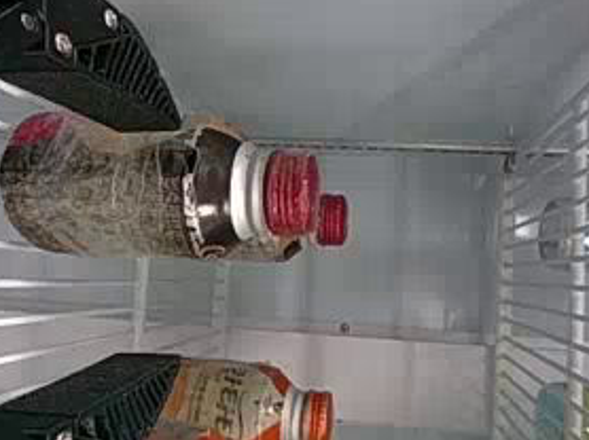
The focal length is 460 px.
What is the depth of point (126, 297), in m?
0.485
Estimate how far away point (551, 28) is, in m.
0.231
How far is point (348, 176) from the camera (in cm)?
48.3
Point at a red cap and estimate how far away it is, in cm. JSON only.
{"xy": [293, 168], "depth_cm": 18.9}
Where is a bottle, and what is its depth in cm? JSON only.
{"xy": [164, 193], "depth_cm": 17.3}
